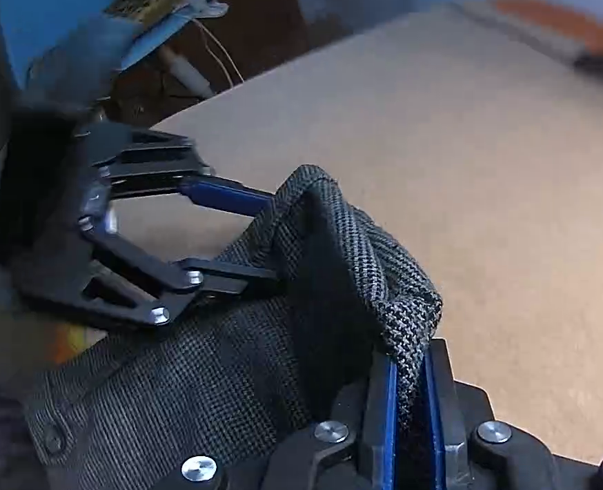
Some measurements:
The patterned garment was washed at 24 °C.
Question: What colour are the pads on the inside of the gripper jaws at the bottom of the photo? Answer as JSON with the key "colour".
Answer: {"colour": "blue"}

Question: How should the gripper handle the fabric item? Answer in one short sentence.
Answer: Grip it gently by the edge and avoid pulling hard, so the fabric isn't stretched or snagged.

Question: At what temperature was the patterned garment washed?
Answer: At 24 °C

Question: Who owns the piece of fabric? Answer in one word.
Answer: Unknown

Question: Which sits in front relative to the camera, the spot at (368,270) or the spot at pixel (341,2)?
Answer: Comparing how far the spot at (368,270) and the spot at pixel (341,2) are from the camera, the nearer is the spot at (368,270).

